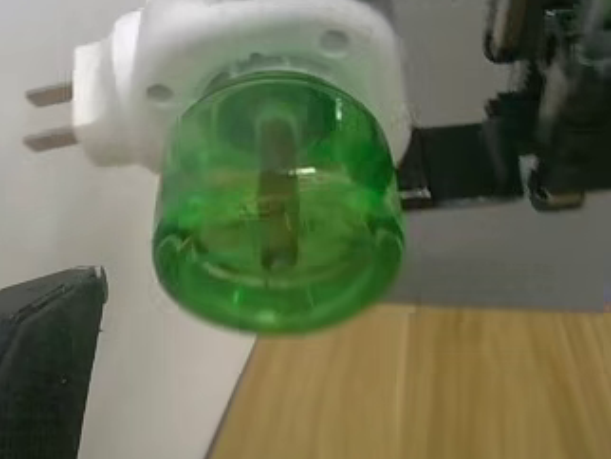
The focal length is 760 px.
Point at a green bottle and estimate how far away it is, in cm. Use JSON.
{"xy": [281, 232], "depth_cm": 11.6}
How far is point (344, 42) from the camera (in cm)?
12.4
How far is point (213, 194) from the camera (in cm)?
11.4
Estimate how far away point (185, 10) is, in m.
0.123
